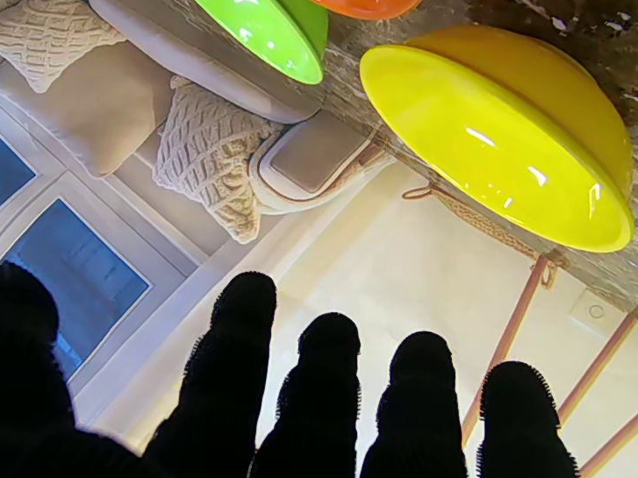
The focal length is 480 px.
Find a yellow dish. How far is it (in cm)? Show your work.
Pixel: (498, 82)
Edges: (392, 45), (627, 195)
Size in pixels = sqrt((627 - 392)^2 + (195 - 45)^2) = 279 px
Real size: about 10.7 cm
Distance from the camera = focal length * real size / size in pixels = 480 * 10.7 / 279 = 18.4 cm
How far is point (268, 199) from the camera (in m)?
0.604
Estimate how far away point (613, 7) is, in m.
0.168
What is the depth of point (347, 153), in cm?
60.1
